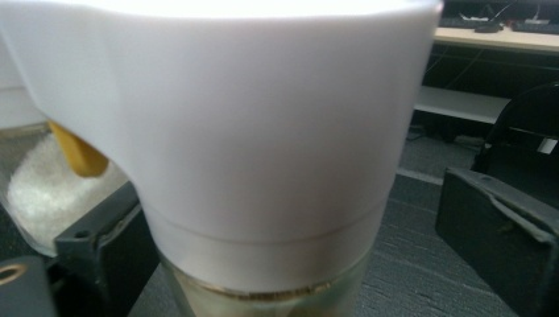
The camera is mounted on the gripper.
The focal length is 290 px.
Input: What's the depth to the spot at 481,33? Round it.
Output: Close to 113 centimeters.
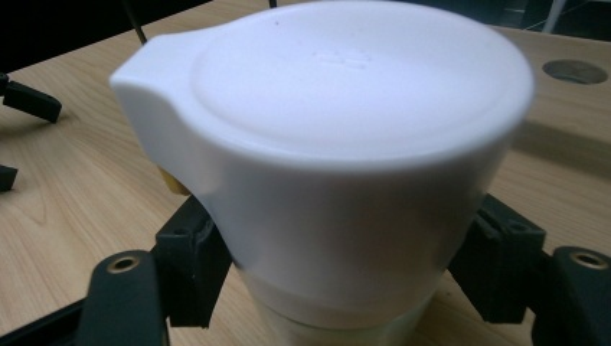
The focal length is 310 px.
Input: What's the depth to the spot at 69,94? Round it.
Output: Close to 32 centimeters.
